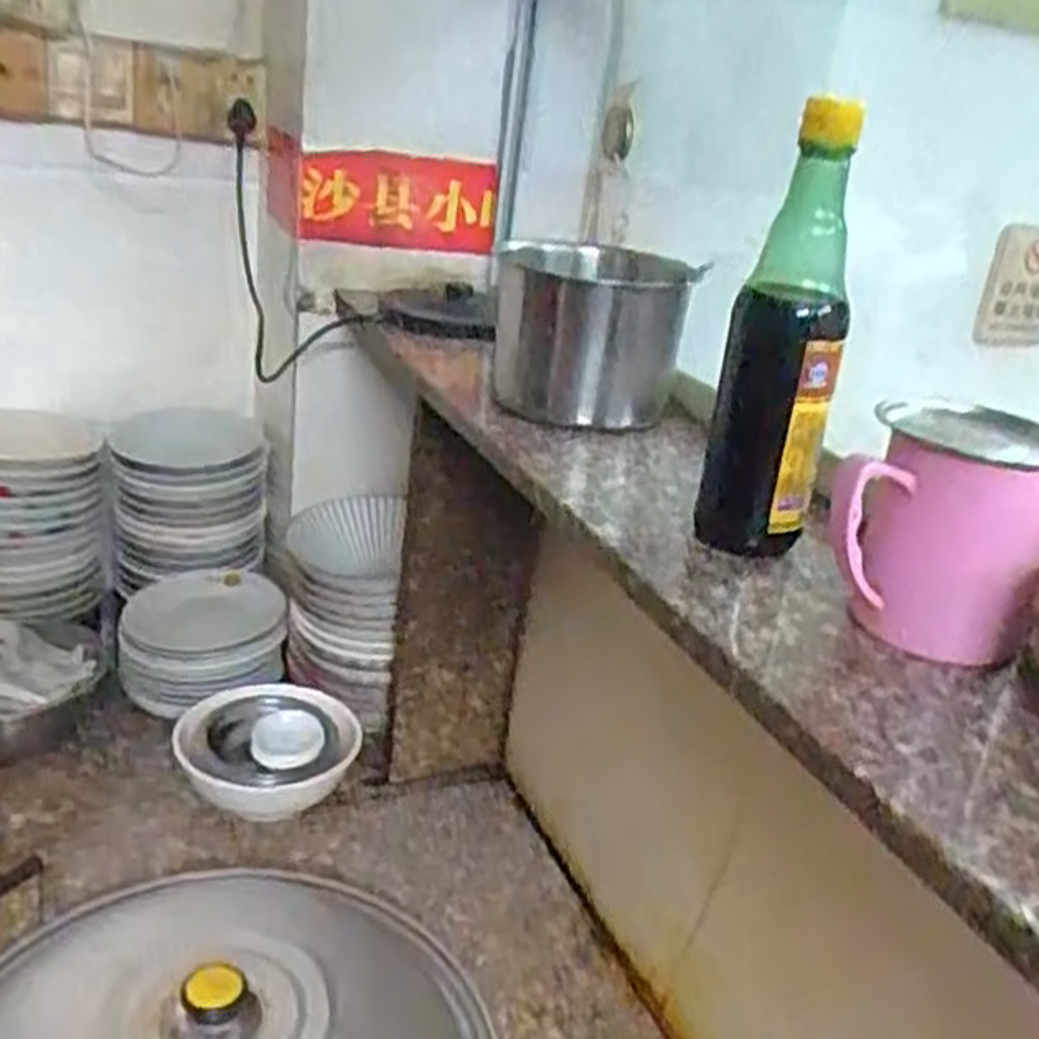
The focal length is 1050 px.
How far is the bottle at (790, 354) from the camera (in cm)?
55.5
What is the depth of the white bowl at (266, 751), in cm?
102.6
